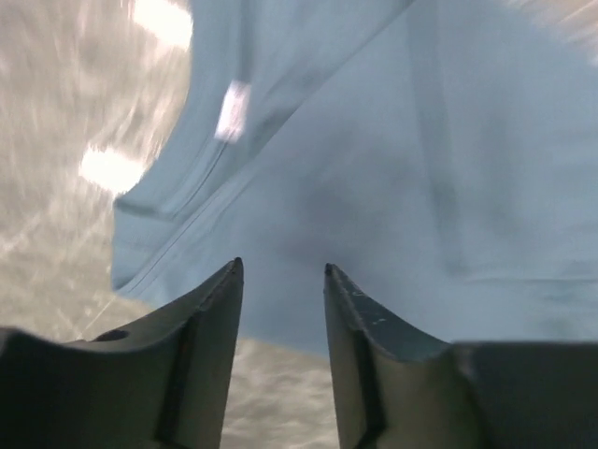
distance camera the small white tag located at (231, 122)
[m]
0.206 metres.

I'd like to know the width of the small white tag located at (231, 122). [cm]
1.3 centimetres.

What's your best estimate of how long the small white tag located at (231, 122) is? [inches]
1.3 inches.

